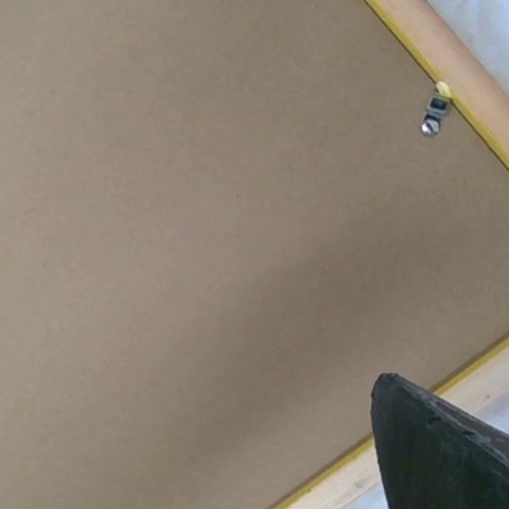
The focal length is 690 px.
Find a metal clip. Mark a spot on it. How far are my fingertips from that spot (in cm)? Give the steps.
Where the fingertips would meet: pixel (163, 392), depth ~ 14.9 cm
Metal clip: pixel (437, 108), depth ~ 28.9 cm
Ahead = object depth - fingertip depth = 28.9 - 14.9 = 14.0 cm
Right of the fingertips ~ 11.1 cm
Down from the fingertips ~ -9.9 cm
Total distance = sqrt(ahead**2 + right**2 + down**2) = sqrt(14.0**2 + 11.1**2 + (-9.9)**2) = 20.4 cm
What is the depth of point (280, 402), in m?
0.31
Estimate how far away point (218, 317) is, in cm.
31.5
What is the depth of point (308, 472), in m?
0.31
